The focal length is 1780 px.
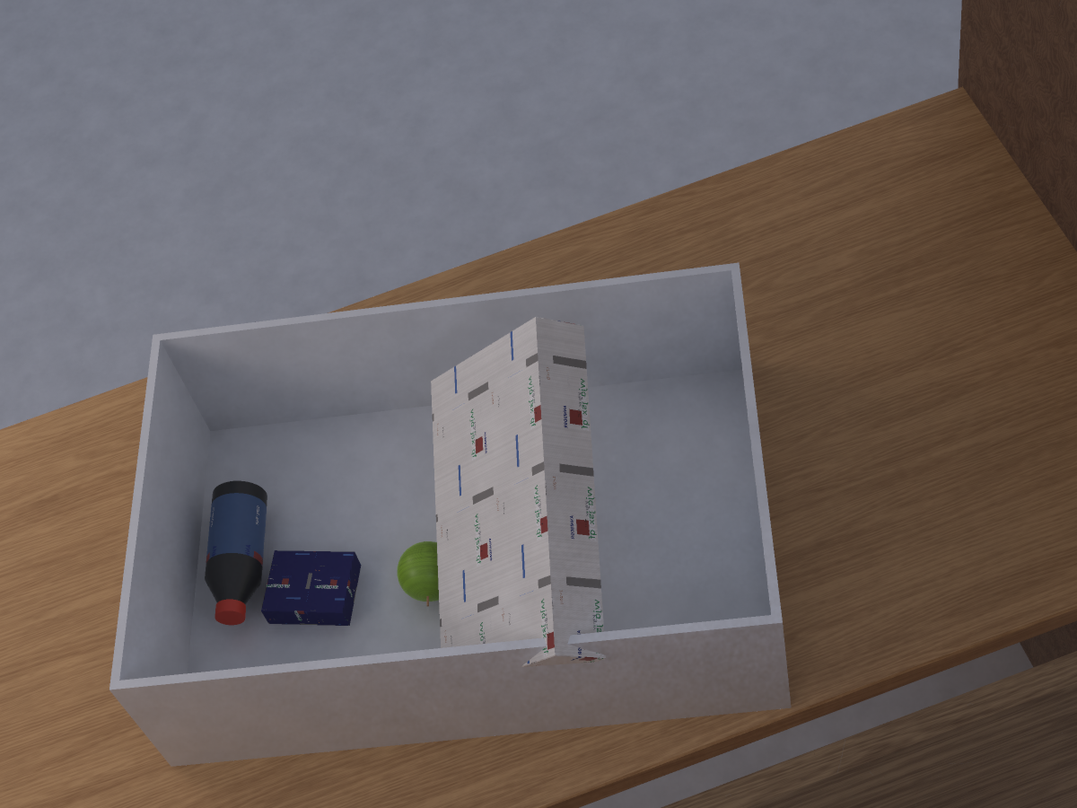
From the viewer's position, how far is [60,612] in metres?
1.848

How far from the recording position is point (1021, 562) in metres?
1.706

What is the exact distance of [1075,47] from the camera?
1724mm

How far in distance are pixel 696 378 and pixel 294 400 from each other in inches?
16.91

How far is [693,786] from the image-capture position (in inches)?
102.96

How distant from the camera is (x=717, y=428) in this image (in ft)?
6.053

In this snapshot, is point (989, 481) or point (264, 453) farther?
point (264, 453)

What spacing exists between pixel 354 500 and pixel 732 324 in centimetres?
43.4

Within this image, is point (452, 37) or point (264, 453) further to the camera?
point (452, 37)

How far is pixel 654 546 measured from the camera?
5.829 feet

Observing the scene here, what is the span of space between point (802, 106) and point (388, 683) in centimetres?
203.5

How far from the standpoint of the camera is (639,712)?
5.435 feet

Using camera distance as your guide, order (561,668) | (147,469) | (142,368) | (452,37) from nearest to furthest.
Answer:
(561,668) < (147,469) < (142,368) < (452,37)

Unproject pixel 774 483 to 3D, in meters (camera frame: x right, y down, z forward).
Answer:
(0.239, 0.080, 1.800)

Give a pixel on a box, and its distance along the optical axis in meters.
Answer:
(518, 495), 1.615 meters

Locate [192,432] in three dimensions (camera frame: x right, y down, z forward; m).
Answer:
(-0.367, 0.030, 1.885)

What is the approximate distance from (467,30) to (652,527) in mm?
2043

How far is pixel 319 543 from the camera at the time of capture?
6.044ft
